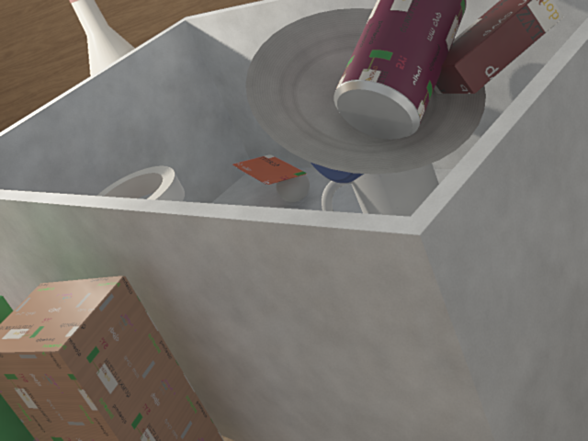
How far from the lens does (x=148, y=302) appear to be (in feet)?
1.717

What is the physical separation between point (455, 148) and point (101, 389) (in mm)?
300

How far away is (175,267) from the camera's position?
1.525 ft

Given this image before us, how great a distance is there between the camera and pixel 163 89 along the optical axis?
0.919 m

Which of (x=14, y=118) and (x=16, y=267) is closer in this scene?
(x=16, y=267)

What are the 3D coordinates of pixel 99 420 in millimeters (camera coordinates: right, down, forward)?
(-113, 116, 435)

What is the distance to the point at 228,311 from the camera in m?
0.456

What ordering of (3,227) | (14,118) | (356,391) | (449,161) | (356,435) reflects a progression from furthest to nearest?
(14,118) > (449,161) > (3,227) > (356,435) > (356,391)

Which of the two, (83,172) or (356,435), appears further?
(83,172)

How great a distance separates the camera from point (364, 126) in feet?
1.841

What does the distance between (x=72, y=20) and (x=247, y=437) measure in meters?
3.677

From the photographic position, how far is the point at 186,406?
0.494 m

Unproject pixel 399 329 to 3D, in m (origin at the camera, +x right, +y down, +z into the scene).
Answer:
(0.050, 0.052, 0.356)

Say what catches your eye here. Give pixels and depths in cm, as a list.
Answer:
- ball (293, 188): 86.3 cm
- box (494, 43): 53.1 cm

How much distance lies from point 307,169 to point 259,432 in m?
0.472

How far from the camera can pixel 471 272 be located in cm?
33.8

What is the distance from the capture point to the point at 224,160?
994 millimetres

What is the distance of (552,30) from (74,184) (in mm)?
523
